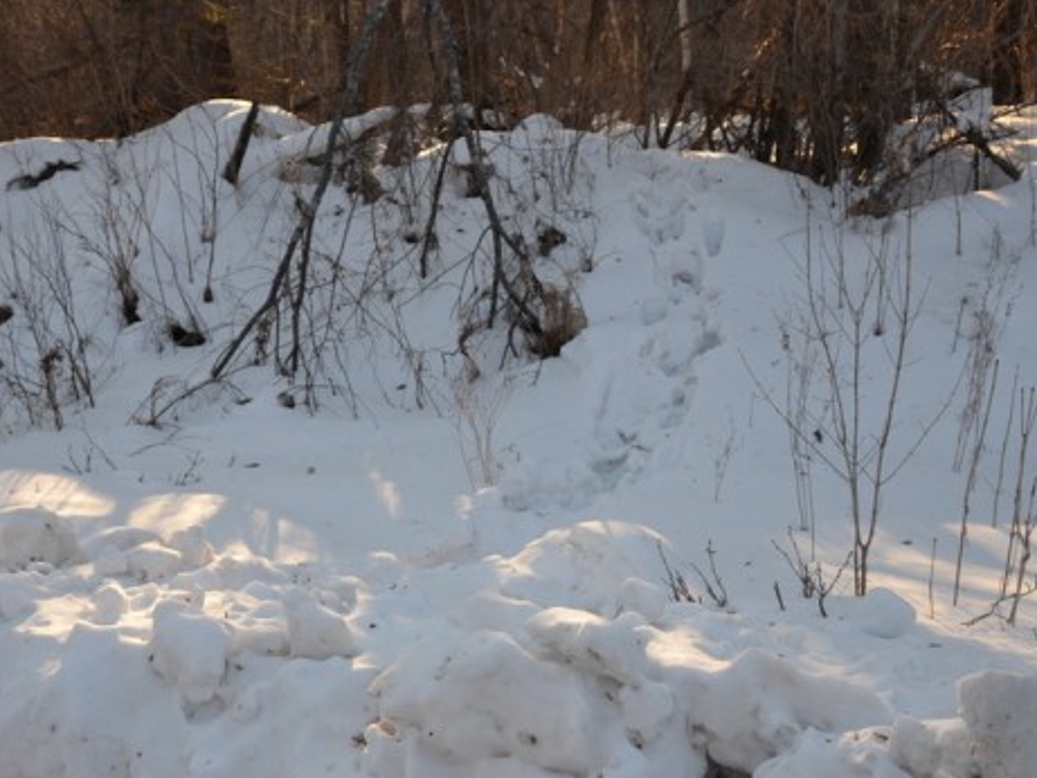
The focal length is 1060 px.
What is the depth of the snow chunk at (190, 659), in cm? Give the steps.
Opposite edges: (189, 610), (190, 704)
Actual size ≈ 23.5 cm
Size in pixels = √((190 - 189)² + (704 - 610)²) = 94 px
Distance from the camera = focal length × actual size / size in pixels = 1060 × 23.5 / 94 = 265.0 cm
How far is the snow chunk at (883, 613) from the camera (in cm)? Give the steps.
Opposite edges: (841, 614), (916, 614)
Actual size ≈ 20.3 cm
Size in pixels = 916 - 841 = 75 px
Distance from the camera = focal length × actual size / size in pixels = 1060 × 20.3 / 75 = 286.9 cm
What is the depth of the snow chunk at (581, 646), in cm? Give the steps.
Opposite edges: (528, 621), (650, 667)
Actual size ≈ 29.1 cm
Size in pixels = √((650 - 528)² + (667 - 621)²) = 130 px
Distance from the camera = focal length × actual size / size in pixels = 1060 × 29.1 / 130 = 237.3 cm
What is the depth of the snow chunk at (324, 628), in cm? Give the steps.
Opposite edges: (286, 636), (355, 636)
Actual size ≈ 18.3 cm
Size in pixels = 355 - 286 = 69 px
Distance from the camera = focal length × actual size / size in pixels = 1060 × 18.3 / 69 = 281.1 cm
